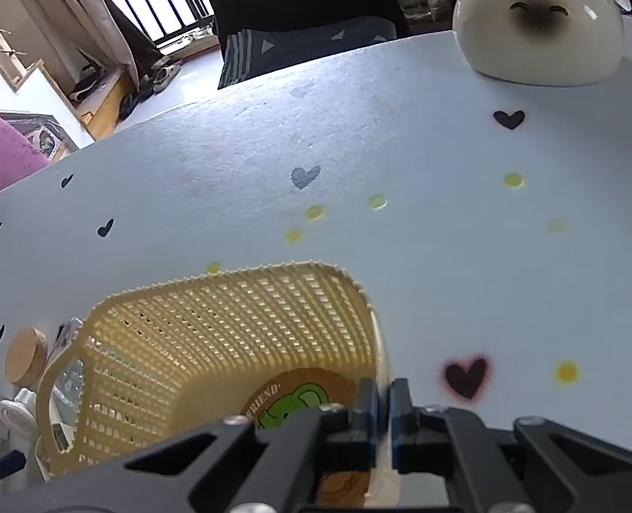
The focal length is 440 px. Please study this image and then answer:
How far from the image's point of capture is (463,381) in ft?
0.789

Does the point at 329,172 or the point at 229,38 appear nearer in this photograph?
the point at 329,172

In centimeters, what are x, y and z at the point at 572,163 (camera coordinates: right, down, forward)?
(19.8, -7.7, 29.8)

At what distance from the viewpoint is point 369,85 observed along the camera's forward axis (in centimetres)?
44.2

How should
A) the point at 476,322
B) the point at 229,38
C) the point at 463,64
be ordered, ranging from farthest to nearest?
the point at 229,38 → the point at 463,64 → the point at 476,322

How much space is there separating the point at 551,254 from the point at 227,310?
208 mm

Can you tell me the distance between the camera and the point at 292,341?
9.31 inches

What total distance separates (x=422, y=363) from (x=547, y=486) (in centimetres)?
20.2

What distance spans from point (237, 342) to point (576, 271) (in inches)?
8.52

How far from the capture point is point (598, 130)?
1.007 ft

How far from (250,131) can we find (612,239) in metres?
0.370

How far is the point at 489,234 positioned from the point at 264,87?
0.353 meters

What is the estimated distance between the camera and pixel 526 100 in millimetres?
353

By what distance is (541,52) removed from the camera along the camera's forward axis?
1.072 ft

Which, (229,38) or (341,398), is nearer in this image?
(341,398)

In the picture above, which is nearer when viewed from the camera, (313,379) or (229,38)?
(313,379)

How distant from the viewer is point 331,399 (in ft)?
0.803

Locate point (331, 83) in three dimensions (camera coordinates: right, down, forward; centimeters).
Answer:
(1.3, -19.4, 46.9)

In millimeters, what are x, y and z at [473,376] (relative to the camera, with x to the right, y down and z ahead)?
(91, 71, 239)

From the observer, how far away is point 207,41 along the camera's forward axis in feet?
8.153

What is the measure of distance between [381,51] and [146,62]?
2611mm

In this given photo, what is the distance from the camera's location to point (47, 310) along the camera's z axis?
435 mm

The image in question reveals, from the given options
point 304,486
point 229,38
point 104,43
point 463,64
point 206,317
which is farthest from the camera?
point 104,43
